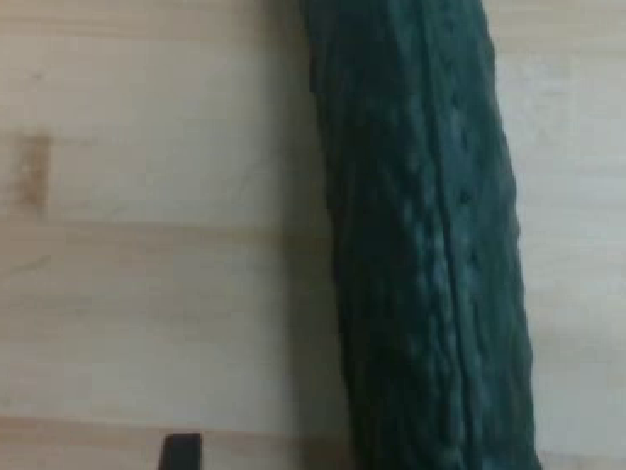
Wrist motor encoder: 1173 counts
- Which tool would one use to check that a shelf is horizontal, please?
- A spirit level.
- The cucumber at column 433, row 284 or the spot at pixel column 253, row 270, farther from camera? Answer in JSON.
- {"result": "spot at pixel column 253, row 270"}
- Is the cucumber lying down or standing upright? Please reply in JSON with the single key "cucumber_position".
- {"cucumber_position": "lying down"}
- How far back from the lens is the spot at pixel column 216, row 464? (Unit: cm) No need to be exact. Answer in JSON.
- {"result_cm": 22}
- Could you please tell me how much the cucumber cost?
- Sorry, I can't tell its price.
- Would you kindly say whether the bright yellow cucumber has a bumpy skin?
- It's bumpy, but dark green, not yellow.
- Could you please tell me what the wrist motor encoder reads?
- The wrist motor encoder reads 1173 counts.
